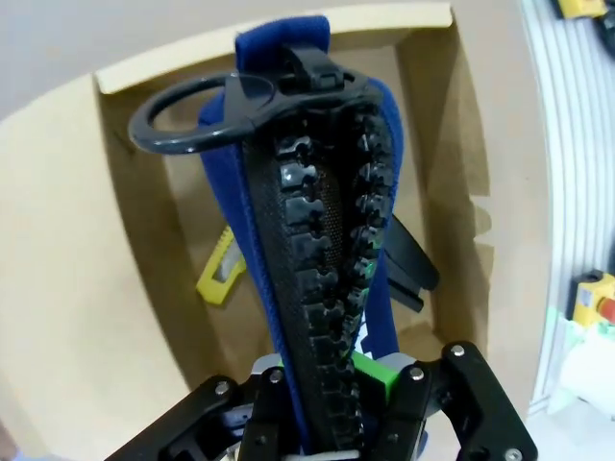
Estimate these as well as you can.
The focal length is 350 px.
Q: How do the point at (333, 288) and the knife at (219, 275) compare, which is closer to the camera?
A: The point at (333, 288)
Q: Distance from the point at (472, 241) to the knife at (219, 275) in mm? Write numbers in words.
A: One hundred sixty-eight millimetres
Q: Relative to the point at (133, 20), how far back does the point at (531, 306) sit in mm? Write numbers in words.
A: One hundred one millimetres
Q: The point at (188, 307) is how far from the camera in mm? Write numbers in words.
A: Two hundred thirteen millimetres
Q: How far is the point at (69, 47) from where the picture was taken in mm? Write numbers in words.
A: One hundred ninety millimetres
Q: The point at (472, 241) — depth in mm? Write numbers in words.
A: One hundred ninety-one millimetres
